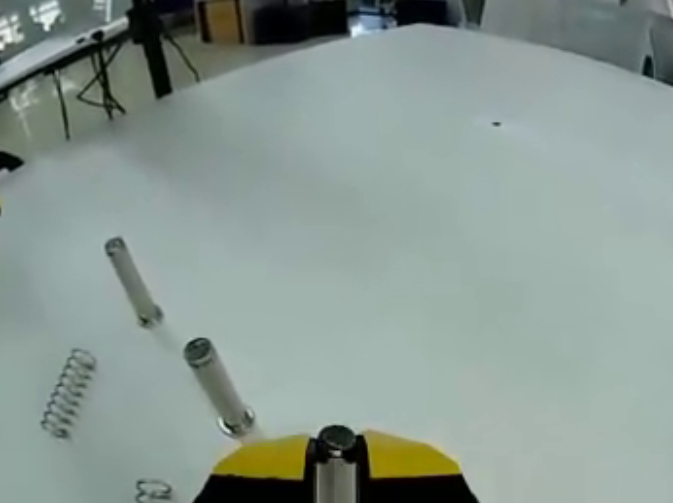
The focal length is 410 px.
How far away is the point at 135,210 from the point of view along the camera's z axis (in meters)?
0.33

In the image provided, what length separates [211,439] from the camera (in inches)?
6.61

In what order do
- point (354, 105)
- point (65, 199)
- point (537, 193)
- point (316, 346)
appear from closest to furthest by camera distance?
1. point (316, 346)
2. point (537, 193)
3. point (65, 199)
4. point (354, 105)

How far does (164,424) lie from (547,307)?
0.712 ft

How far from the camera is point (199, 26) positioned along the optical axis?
4.52 meters

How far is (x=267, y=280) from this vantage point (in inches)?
9.90

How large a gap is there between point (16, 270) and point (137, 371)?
0.19 m

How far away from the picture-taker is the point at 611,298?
216mm

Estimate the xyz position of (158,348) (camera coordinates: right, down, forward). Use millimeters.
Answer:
(-100, 55, 212)

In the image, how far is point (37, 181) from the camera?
1.366 feet

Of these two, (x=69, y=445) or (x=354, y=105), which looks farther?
(x=354, y=105)

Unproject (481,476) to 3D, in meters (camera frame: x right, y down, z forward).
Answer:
(0.062, 0.094, 0.147)

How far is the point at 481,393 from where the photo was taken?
179 mm

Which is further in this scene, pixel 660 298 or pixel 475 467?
pixel 660 298

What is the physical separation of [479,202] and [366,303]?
0.14 metres

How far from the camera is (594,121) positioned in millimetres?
449

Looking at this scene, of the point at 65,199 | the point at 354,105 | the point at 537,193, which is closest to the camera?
the point at 537,193

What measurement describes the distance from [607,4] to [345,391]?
3.666ft

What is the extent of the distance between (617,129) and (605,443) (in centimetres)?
44.8

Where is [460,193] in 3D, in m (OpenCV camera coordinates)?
(0.099, -0.047, 0.317)

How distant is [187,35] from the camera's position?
4.64m

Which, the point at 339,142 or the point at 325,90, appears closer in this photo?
the point at 339,142

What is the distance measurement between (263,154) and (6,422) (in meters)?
0.32
